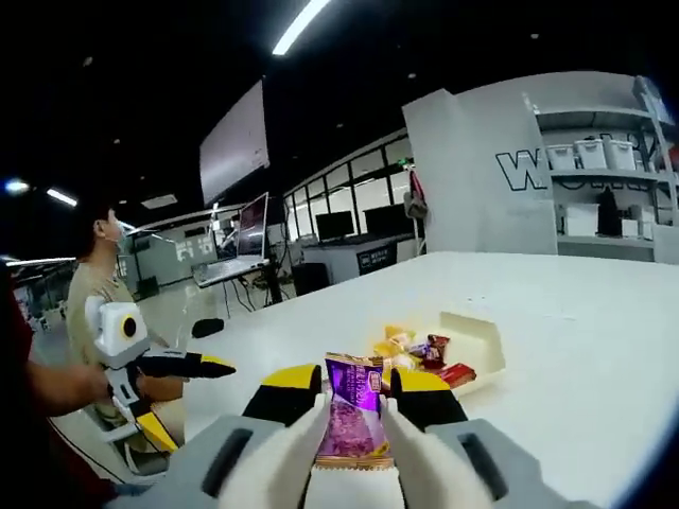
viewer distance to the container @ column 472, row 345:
300 mm
